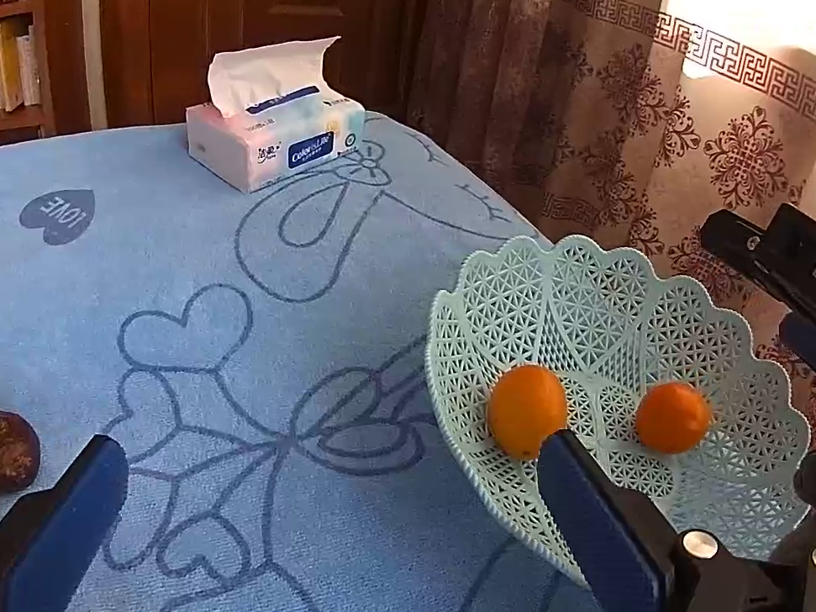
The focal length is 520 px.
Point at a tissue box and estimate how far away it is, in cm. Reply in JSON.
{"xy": [275, 139], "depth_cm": 37.9}
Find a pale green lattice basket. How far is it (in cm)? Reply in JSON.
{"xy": [632, 308], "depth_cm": 28.0}
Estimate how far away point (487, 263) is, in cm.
26.2
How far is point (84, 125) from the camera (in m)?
1.18
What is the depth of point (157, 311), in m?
0.28
